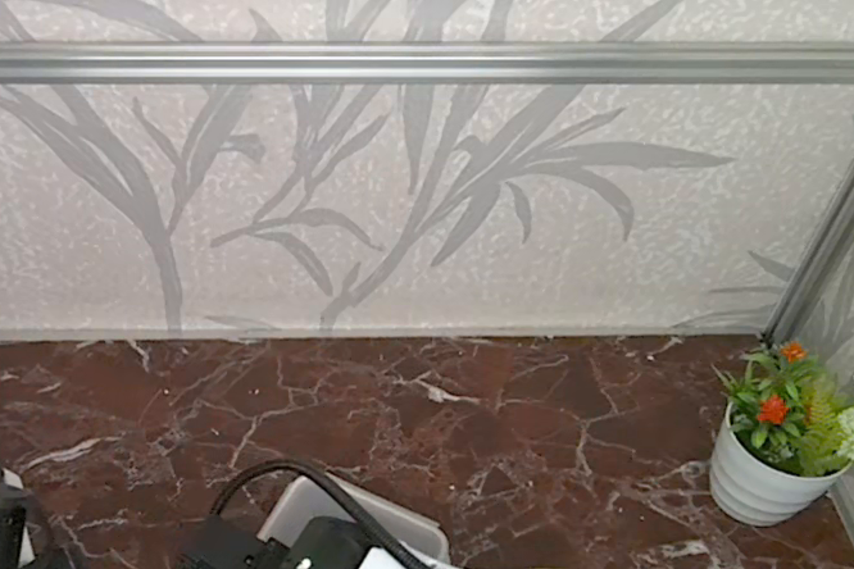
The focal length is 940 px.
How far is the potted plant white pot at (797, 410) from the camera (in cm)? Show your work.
Edges: (743, 352), (851, 469)
Real size ≈ 15.6 cm
Apparent size = √((851 − 743)² + (469 − 352)²) = 159 px
Distance from the camera = focal length × real size / apparent size = 940 × 15.6 / 159 = 92.2 cm
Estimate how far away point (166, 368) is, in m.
1.201
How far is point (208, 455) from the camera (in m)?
1.113
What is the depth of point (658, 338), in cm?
124.5
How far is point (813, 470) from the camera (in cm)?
97.0
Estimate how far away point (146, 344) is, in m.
1.220
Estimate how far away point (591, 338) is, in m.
1.225
